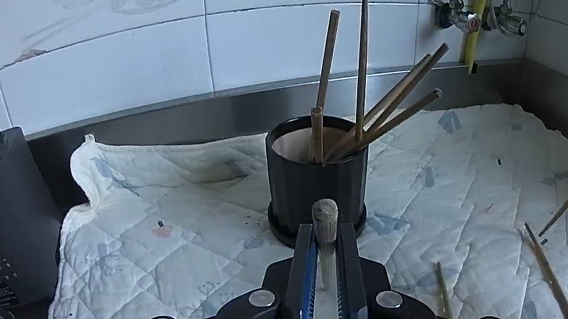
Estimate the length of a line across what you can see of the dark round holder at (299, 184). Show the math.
Real size ≈ 9.6 cm
Edges: (269, 182), (365, 180)
Apparent size = √((365 - 269)² + (182 - 180)²) = 96 px
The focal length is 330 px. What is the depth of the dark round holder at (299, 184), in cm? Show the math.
Distance from the camera = focal length · real size / apparent size = 330 · 9.6 / 96 = 33.0 cm
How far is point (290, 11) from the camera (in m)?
0.432
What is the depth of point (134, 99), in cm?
39.8
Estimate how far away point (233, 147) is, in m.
0.452
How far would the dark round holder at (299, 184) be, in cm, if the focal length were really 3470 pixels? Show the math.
Distance from the camera = focal length · real size / apparent size = 3470 · 9.6 / 96 = 347.0 cm
